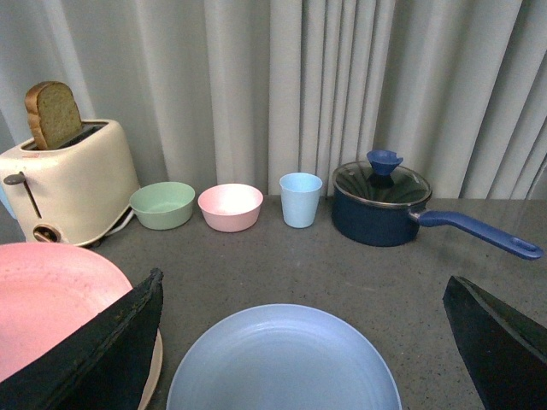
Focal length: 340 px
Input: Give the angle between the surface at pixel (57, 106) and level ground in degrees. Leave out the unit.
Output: 90
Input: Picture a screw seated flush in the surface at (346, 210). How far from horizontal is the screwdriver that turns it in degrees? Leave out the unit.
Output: 2
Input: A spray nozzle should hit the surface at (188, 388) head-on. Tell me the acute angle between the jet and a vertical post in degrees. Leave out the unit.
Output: 44
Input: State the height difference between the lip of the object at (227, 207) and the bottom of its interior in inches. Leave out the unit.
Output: 1.5
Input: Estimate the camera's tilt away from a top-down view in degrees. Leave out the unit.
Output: 60
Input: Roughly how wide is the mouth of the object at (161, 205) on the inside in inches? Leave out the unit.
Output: 4.3
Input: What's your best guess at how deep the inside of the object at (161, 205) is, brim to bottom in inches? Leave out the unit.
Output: 1.3
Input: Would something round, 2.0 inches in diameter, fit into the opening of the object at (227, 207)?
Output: Yep
